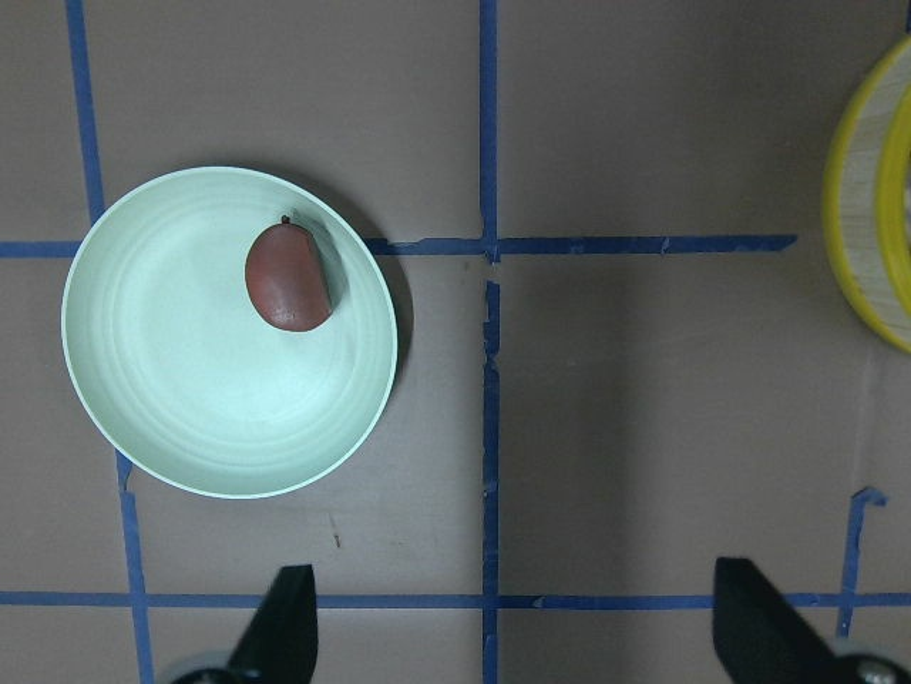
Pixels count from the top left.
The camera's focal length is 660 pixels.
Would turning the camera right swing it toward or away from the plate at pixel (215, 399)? away from
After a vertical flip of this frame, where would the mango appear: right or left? left
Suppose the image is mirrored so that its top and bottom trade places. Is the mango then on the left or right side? left
